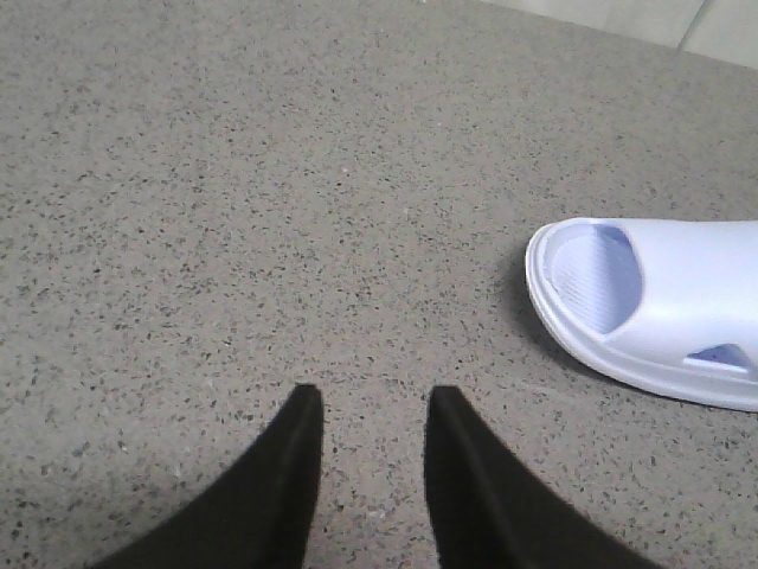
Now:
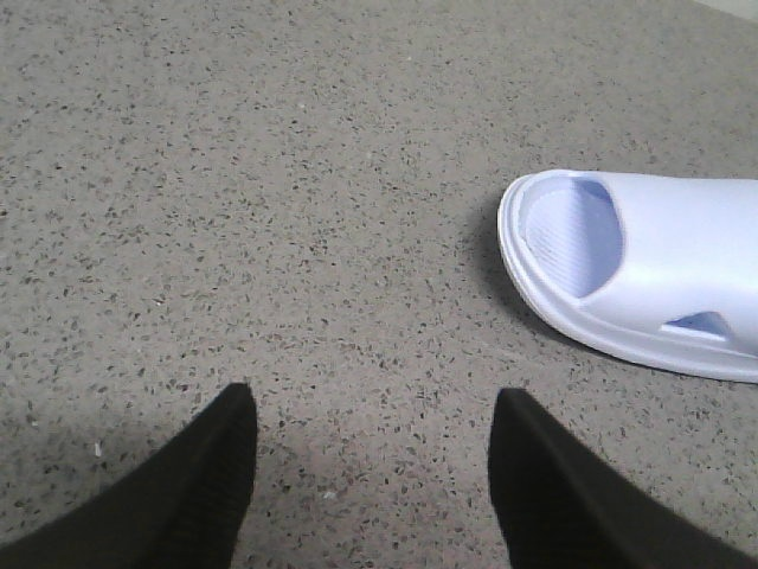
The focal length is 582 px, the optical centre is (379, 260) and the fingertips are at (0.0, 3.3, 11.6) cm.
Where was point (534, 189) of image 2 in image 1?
[557, 236]
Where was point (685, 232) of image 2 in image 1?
[701, 271]
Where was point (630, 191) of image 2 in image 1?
[647, 235]
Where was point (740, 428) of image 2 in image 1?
out of view
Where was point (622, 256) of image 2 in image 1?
[642, 295]
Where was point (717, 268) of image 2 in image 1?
[733, 303]
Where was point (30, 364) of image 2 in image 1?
[120, 397]
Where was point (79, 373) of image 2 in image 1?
[162, 405]
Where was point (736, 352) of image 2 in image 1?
out of view
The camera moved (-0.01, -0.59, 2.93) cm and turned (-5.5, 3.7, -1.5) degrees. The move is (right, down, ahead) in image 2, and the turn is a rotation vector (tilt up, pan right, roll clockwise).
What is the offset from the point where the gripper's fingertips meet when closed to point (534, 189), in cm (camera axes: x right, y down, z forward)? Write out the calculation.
Same point in image 1: (557, 236)
Lens distortion: small
Corrected for the turn = (557, 236) rotated by (5.5, -3.7, 1.5) degrees = (519, 185)
Disparity in x = 519 − 534 = -15 px
Pixels from centre = 519 − 379 = 140 px
Depth = (focal length × move right − pixels from centre × move ahead) ÷ disparity = (582 × (-0.01) − 140 × 2.93) ÷ (-15) = (-5.82 − 410.2) ÷ (-15) = -416.02 ÷ (-15) = 27.7 cm
Right of the camera = (x − centre x) × depth ÷ focal length = (534 − 379) × 27.7 ÷ 582 = 7.4 cm
Down from the camera = (y − centre y) × depth ÷ focal length = (189 − 260) × 27.7 ÷ 582 = -3.4 cm
Offset = (right, down, depth) − fingertips = (7.4, -3.4, 27.7) − (0.0, 3.3, 11.6) = (7.4, -6.7, 16.1) cm
Would the fingertips close on that exact spot? no
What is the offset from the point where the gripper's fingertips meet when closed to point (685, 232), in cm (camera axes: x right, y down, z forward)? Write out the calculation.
Same point in image 1: (701, 271)
Lens distortion: small
Corrected for the turn = (701, 271) rotated by (5.5, -3.7, 1.5) degrees = (654, 223)
Disparity in x = 654 − 685 = -31 px
Pixels from centre = 654 − 379 = 275 px
Depth = (focal length × move right − pixels from centre × move ahead) ÷ disparity = (582 × (-0.01) − 275 × 2.93) ÷ (-31) = (-5.82 − 805.75) ÷ (-31) = -811.57 ÷ (-31) = 26.2 cm
Right of the camera ≈ 13.6 cm
Down from the camera ≈ -1.2 cm
Offset = (right, down, depth) − fingertips = (13.6, -1.2, 26.2) − (0.0, 3.3, 11.6) = (13.6, -4.5, 14.6) cm
Would the fingertips close on that exact spot? no
